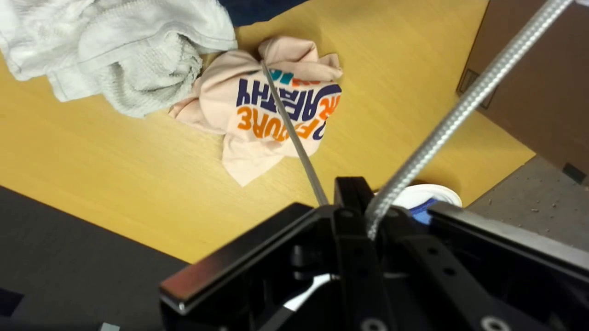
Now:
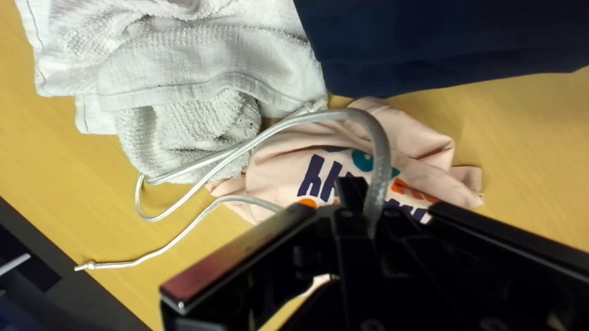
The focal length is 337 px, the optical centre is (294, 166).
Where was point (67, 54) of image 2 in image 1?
[39, 41]
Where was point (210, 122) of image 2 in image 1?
[165, 62]
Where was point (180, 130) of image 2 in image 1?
[146, 71]
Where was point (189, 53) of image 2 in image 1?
[137, 18]
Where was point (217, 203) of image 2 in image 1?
[181, 124]
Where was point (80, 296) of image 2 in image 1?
[47, 309]
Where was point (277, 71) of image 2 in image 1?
[197, 20]
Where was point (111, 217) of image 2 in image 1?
[98, 167]
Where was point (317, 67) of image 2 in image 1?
[223, 10]
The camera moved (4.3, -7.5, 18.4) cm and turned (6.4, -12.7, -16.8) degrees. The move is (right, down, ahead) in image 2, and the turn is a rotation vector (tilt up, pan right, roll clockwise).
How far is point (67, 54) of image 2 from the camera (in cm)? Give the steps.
Same point in image 1: (39, 41)
Lens distortion: small
Corrected for the turn = (39, 41) rotated by (-6.4, 12.7, 16.8) degrees = (180, 46)
Shift in x = 180 - 67 = 113 px
Pixels from centre = 180 - 294 = -114 px
Depth = (focal length * move right - pixels from centre * move ahead) / shift = (337 * 4.3 - (-114) * 18.4) / 113 = (1449.1 - (-2097.6)) / 113 = 3546.7 / 113 = 31.4 cm
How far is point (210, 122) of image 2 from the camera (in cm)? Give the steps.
Same point in image 1: (165, 62)
Lens distortion: small
Corrected for the turn = (165, 62) rotated by (-6.4, 12.7, 16.8) degrees = (274, 86)
Shift in x = 274 - 210 = 64 px
Pixels from centre = 274 - 294 = -20 px
Depth = (focal length * move right - pixels from centre * move ahead) / shift = (337 * 4.3 - (-20) * 18.4) / 64 = (1449.1 - (-368)) / 64 = 1817.1 / 64 = 28.4 cm
